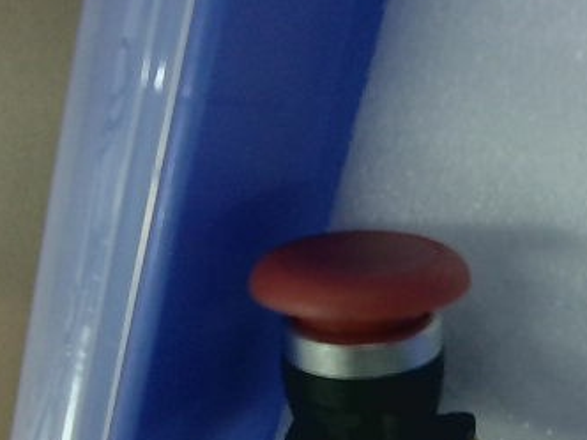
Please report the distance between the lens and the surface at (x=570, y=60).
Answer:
About 15.6 centimetres.
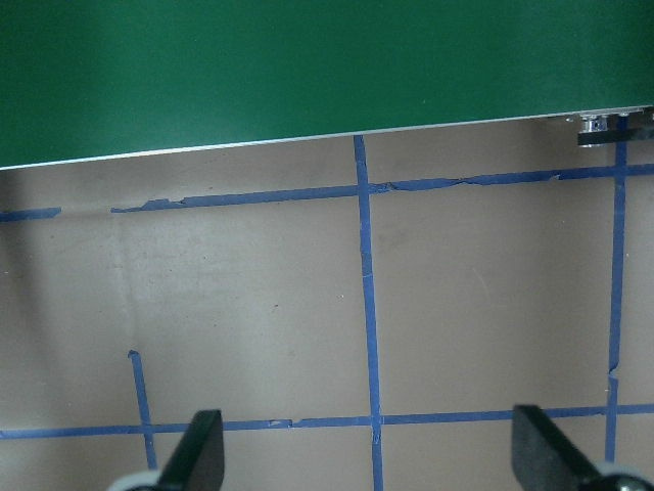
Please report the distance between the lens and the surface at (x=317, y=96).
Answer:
About 37.0 centimetres.
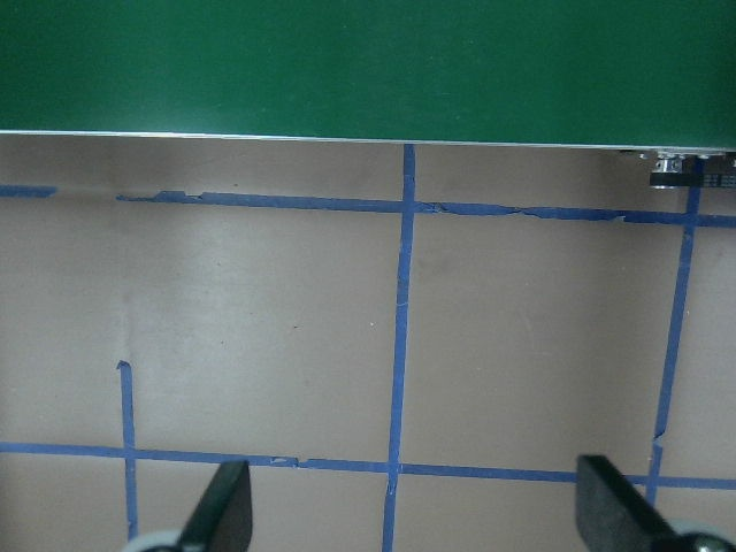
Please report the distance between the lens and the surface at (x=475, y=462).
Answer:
About 49.1 centimetres.
